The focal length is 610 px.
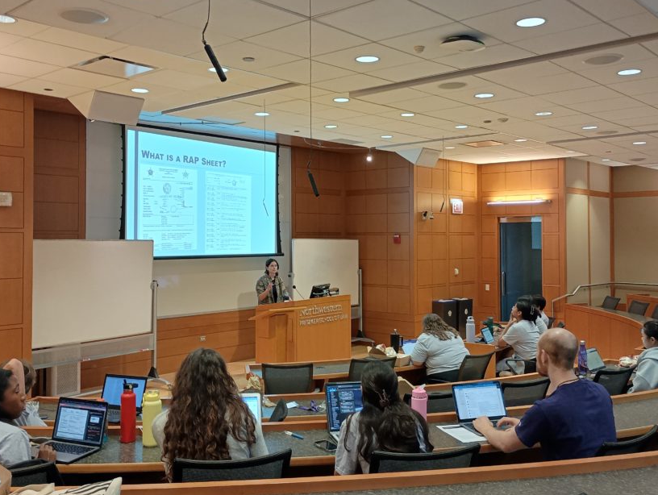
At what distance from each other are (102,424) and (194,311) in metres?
6.64

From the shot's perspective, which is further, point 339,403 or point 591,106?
point 591,106

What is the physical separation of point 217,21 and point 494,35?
6.65 feet

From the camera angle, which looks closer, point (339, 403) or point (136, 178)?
point (339, 403)

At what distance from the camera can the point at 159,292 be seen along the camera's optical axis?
928 centimetres

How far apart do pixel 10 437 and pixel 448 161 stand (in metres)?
10.9

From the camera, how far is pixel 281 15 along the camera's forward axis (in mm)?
4022

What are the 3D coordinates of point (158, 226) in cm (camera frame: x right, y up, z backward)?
(-251, 30, -900)

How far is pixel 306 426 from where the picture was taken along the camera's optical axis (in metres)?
3.35

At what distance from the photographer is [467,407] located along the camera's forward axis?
346cm

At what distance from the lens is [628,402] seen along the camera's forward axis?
3982mm

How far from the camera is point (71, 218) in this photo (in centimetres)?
819

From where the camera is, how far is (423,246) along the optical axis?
11.8 m

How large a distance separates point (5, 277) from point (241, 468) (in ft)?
16.5

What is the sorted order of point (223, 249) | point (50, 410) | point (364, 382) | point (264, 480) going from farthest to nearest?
point (223, 249) > point (50, 410) > point (364, 382) > point (264, 480)

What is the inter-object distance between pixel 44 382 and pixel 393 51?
18.1ft

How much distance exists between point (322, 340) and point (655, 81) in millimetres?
5129

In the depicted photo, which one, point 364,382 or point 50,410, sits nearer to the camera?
point 364,382

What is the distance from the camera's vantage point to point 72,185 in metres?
8.19

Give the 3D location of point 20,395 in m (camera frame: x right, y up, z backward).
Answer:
(-1.47, -0.71, -2.94)

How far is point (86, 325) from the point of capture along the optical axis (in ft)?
24.3

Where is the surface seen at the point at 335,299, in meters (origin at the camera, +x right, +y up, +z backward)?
(0.10, -0.75, -8.95)

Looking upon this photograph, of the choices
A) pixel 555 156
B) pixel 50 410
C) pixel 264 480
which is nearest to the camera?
pixel 264 480
